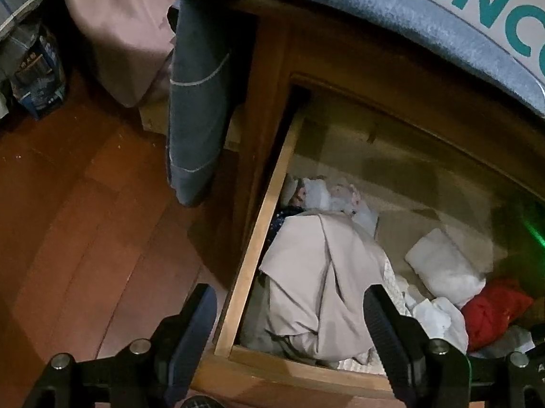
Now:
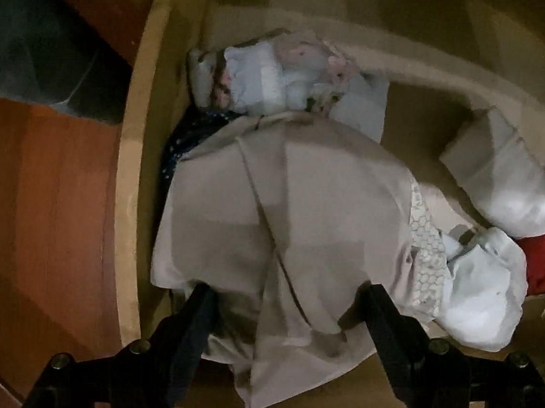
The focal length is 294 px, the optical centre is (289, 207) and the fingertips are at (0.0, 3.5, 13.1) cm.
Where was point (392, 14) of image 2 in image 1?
[386, 175]
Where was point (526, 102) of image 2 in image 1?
[468, 231]
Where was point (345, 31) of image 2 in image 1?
[359, 182]
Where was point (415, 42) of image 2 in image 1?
[397, 193]
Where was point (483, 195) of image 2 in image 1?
[430, 275]
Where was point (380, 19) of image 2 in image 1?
[379, 178]
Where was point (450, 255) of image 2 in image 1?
[410, 305]
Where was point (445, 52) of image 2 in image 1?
[415, 201]
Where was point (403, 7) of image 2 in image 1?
[393, 172]
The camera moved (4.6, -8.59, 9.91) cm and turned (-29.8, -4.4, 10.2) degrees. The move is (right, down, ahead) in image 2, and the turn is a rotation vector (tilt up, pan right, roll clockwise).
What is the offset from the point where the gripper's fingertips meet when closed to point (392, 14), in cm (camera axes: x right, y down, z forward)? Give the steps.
Match in image 1: (386, 175)
Lens distortion: too large to triangulate
Depth by eye: about 15.7 cm
Right of the camera: about 7.0 cm
Down from the camera: about -13.0 cm
Offset = (right, down, depth) - fingertips = (7.0, -13.0, 15.7) - (0.0, 3.5, 13.1) = (7.0, -16.5, 2.6) cm
If I closed now, would that point be between the fingertips? no
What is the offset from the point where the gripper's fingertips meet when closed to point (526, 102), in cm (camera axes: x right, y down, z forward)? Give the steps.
Match in image 1: (468, 231)
Lens distortion: too large to triangulate
Depth by eye: about 17.0 cm
Right of the camera: about 19.5 cm
Down from the camera: about -8.7 cm
Offset = (right, down, depth) - fingertips = (19.5, -8.7, 17.0) - (0.0, 3.5, 13.1) = (19.5, -12.2, 3.9) cm
If I closed now, would that point be between the fingertips? no
